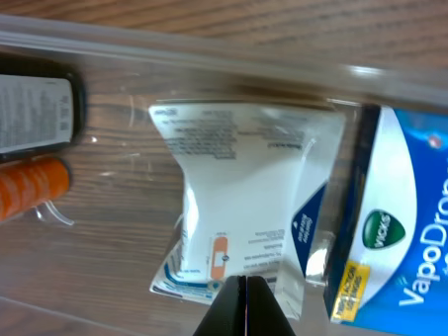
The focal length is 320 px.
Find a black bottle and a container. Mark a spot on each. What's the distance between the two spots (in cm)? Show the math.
Black bottle: pixel (7, 98), depth ≈ 14.1 cm
Container: pixel (38, 286), depth ≈ 23.8 cm
Offset in the image plane ≈ 12.6 cm
Depth offset = 23.8 - 14.1 = 9.7 cm
Distance = sqrt(offset in the image plane^2 + depth offset^2) = sqrt(12.6^2 + 9.7^2) = 15.9 cm
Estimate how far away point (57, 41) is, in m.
0.191
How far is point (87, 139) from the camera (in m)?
0.203
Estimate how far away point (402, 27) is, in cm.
16.0
